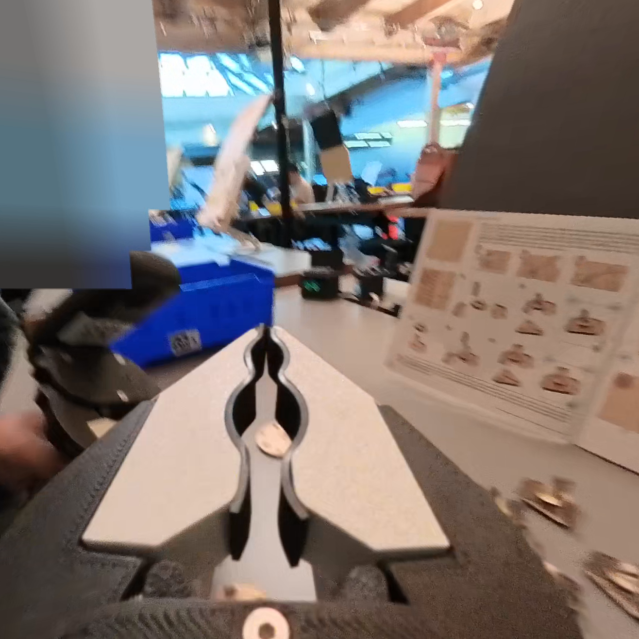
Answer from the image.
The distance between the lens and the pale round disc at <271, 440> is 33.6 cm.
The distance between the lens and the blue bin at <206, 316> is 51.8 cm.
Seen from the camera, of point <623, 560> and the picture instruction sheet at <559, 326> the further one is the picture instruction sheet at <559, 326>.
The distance separating the blue bin at <206, 316> and the picture instruction sheet at <559, 326> is roughly 38.6 cm.
Compared with point <524, 554>, point <450, 352> is farther from the lens by 33.4 cm.
In terms of distance to the camera, between point <200, 224> and point <116, 512> the larger belongs to point <200, 224>.
